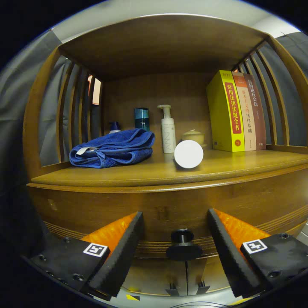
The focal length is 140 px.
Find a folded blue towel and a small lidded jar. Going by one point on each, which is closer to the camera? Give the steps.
Folded blue towel: pixel (113, 149), depth: about 28.3 cm
Small lidded jar: pixel (193, 136), depth: about 48.3 cm
Comparison: 28.3 < 48.3
Answer: folded blue towel
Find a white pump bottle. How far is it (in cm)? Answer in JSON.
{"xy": [167, 130], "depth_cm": 51.4}
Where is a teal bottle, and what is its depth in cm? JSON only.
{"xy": [141, 118], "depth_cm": 49.6}
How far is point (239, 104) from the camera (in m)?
0.36
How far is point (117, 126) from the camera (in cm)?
51.8
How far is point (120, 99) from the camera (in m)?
0.52
